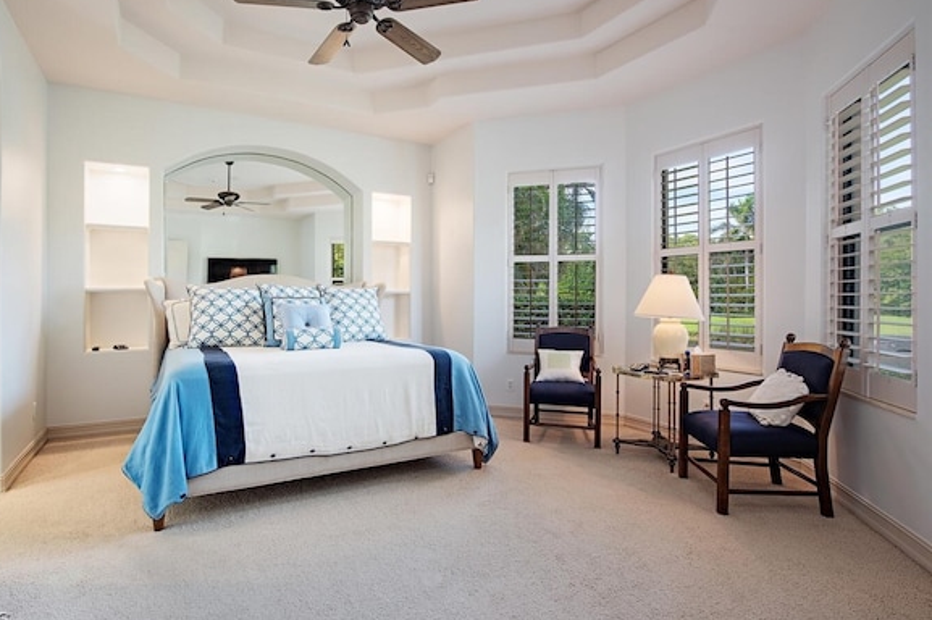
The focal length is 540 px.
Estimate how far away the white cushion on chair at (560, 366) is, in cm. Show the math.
Edge pixels: (535, 377), (584, 379)
Physical size: about 39.6 cm
Size in pixels = sqrt((584 - 535)^2 + (379 - 377)^2) = 49 px
Depth = focal length * physical size / size in pixels = 540 * 39.6 / 49 = 436.4 cm
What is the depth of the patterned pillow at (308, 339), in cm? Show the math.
Edge pixels: (281, 340), (341, 336)
Physical size: about 40.3 cm
Size in pixels = sqrt((341 - 281)^2 + (340 - 336)^2) = 60 px
Depth = focal length * physical size / size in pixels = 540 * 40.3 / 60 = 362.7 cm
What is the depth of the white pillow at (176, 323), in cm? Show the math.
Edge pixels: (177, 299), (182, 346)
Physical size: about 34.6 cm
Size in pixels = sqrt((182 - 177)^2 + (346 - 299)^2) = 47 px
Depth = focal length * physical size / size in pixels = 540 * 34.6 / 47 = 397.5 cm
